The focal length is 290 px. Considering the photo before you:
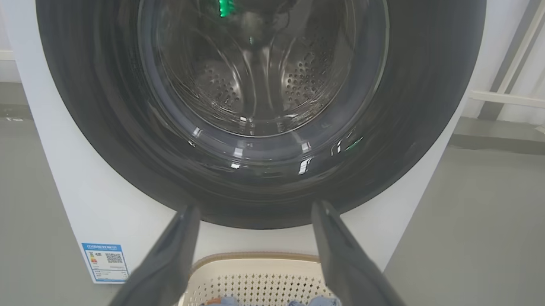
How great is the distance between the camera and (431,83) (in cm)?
35.0

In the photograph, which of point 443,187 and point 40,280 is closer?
point 40,280

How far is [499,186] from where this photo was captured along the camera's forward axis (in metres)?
1.08

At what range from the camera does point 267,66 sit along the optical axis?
41.2 centimetres

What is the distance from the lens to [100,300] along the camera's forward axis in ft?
1.67

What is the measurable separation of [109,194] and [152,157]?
0.12 metres

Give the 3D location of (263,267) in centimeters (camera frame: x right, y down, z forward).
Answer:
(-1.7, 20.6, 50.3)

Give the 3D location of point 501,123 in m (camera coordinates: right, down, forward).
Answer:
(1.198, -0.155, 1.546)

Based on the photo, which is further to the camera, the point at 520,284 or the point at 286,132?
the point at 520,284

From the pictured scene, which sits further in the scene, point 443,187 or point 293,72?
point 443,187

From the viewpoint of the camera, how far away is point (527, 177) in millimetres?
1175

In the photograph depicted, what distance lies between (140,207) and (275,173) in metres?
0.22

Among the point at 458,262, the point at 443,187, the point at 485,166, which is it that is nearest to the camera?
the point at 458,262

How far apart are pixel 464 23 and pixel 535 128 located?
5.538 feet

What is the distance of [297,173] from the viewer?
41.6 centimetres

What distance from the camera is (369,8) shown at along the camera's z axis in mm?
348

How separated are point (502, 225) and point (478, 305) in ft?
1.25

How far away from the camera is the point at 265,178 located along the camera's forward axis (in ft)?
1.36

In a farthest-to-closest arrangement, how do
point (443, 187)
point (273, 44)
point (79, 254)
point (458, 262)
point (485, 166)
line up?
1. point (485, 166)
2. point (443, 187)
3. point (458, 262)
4. point (79, 254)
5. point (273, 44)

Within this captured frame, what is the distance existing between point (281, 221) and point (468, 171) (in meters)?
1.07

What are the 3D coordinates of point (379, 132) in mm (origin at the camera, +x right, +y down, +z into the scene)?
(137, -25, 381)

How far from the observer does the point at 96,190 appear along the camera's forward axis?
42.2 centimetres

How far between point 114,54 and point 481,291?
0.84 m
